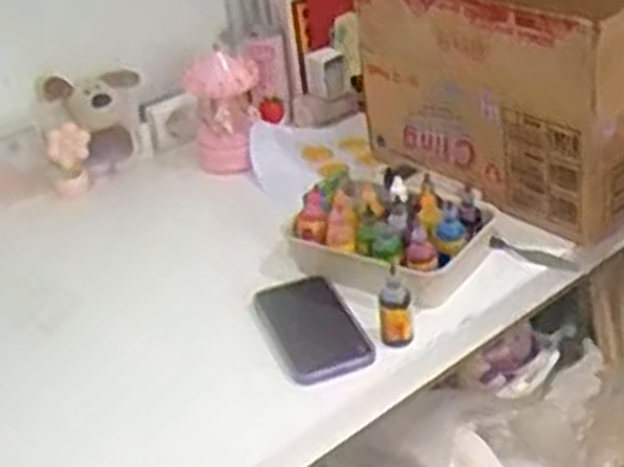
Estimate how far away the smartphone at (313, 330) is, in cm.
99.4
